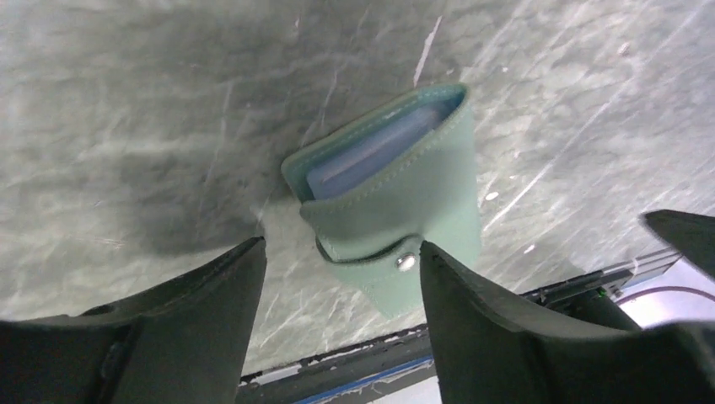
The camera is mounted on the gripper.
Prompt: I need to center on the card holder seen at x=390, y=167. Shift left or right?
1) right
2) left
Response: 1

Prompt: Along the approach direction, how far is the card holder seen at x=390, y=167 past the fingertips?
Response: 0.6 centimeters.

